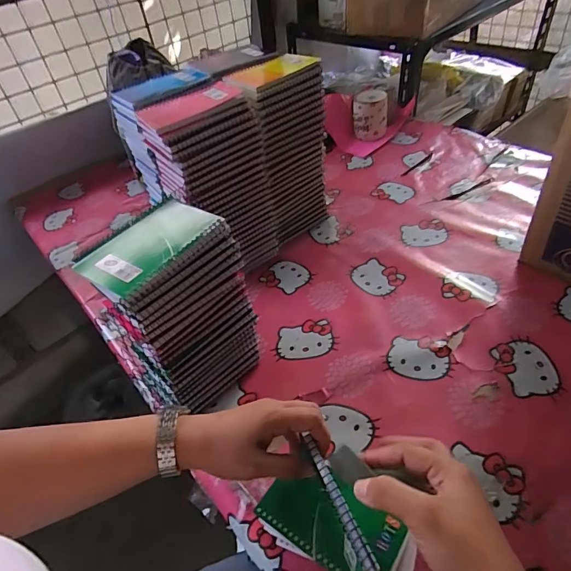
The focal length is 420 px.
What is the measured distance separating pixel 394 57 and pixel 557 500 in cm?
158.1

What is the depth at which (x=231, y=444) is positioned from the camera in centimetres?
35.6

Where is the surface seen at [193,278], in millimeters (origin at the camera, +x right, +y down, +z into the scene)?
(-94, -7, 427)

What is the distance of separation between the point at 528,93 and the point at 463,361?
5.031 ft

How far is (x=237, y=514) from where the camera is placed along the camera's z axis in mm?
449

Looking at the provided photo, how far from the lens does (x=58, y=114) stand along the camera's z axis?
1.010m

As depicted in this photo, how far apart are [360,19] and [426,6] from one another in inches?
8.42

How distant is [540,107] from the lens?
141.0 centimetres

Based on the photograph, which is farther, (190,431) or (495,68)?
(495,68)

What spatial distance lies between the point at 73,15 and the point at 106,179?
361 millimetres

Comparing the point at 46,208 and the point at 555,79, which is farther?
the point at 46,208

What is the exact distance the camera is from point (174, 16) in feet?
3.649

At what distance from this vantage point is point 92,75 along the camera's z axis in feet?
3.369

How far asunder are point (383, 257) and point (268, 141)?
0.887ft

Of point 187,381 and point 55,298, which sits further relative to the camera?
point 55,298

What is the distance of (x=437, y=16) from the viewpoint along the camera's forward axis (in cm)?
97.1

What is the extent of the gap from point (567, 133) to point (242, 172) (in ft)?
1.374

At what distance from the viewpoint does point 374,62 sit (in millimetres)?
1579

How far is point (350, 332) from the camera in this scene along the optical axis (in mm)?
606

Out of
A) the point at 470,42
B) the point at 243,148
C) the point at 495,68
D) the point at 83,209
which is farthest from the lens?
the point at 470,42

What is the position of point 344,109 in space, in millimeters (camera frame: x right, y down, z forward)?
(145, -433, 1026)

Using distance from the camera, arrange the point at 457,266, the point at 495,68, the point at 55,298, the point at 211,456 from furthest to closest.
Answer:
1. the point at 495,68
2. the point at 55,298
3. the point at 457,266
4. the point at 211,456

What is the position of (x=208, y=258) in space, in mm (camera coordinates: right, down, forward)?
(-80, -27, 430)
